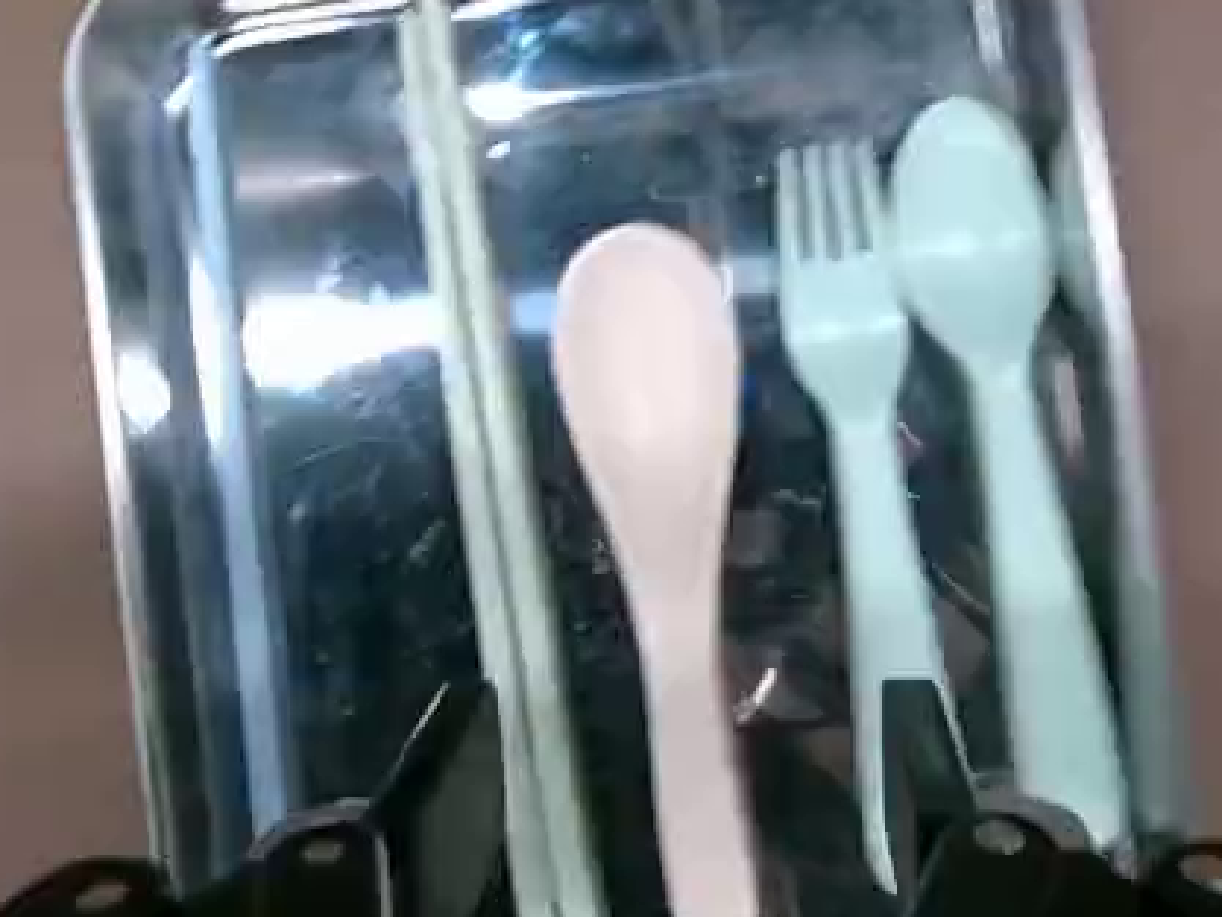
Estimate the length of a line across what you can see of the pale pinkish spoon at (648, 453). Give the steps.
True size ≈ 13.9 cm
Opposite edges: (641, 223), (662, 867)
Apparent size = sqrt((662 - 641)^2 + (867 - 223)^2) = 644 px
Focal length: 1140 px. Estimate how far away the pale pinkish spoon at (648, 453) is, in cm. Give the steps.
Distance from the camera = focal length * true size / apparent size = 1140 * 13.9 / 644 = 24.6 cm
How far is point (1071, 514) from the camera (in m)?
0.242
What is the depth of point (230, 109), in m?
0.253
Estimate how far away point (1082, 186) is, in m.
0.232
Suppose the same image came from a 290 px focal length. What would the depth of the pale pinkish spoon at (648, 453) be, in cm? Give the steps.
Distance from the camera = focal length * true size / apparent size = 290 * 13.9 / 644 = 6.3 cm
